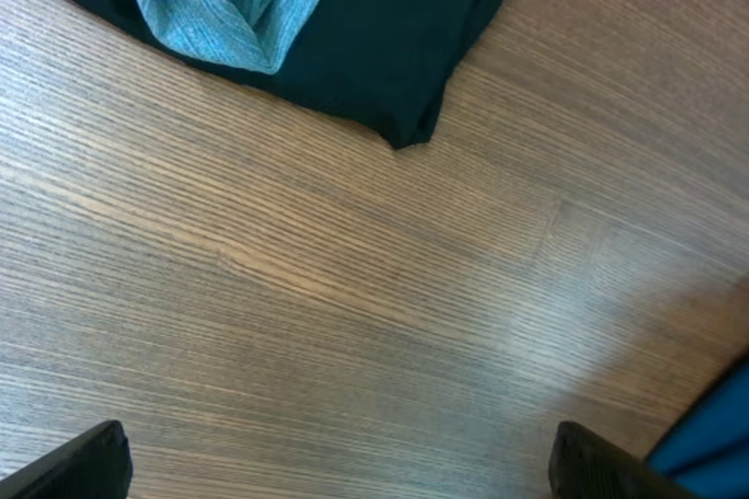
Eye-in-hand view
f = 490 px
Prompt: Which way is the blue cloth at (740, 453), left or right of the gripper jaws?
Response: From what I can see, right.

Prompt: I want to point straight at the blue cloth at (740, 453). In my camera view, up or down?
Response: Looks like down.

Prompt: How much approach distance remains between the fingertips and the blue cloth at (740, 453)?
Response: 16 cm.

